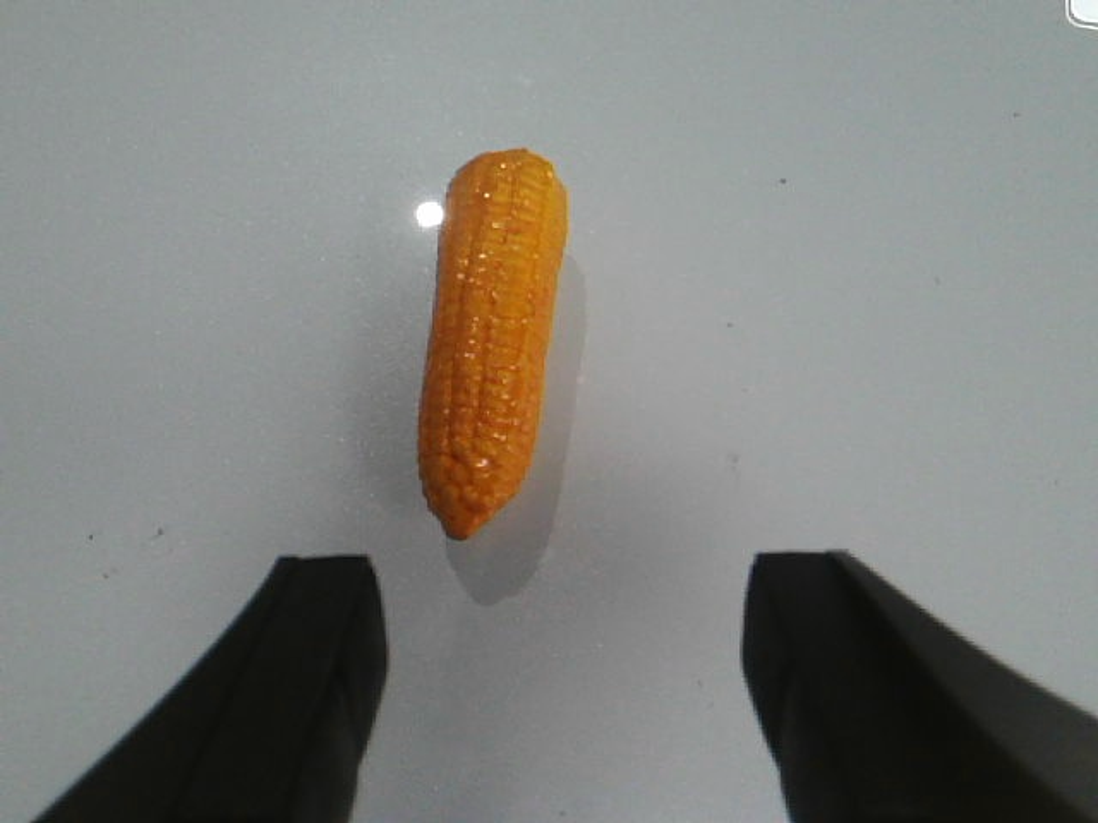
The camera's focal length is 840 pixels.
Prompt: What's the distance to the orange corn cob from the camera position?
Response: Around 27.9 cm

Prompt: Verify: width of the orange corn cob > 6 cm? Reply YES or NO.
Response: NO

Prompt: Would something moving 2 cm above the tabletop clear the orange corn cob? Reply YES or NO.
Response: NO

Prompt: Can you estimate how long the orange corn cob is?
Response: Around 13.3 cm

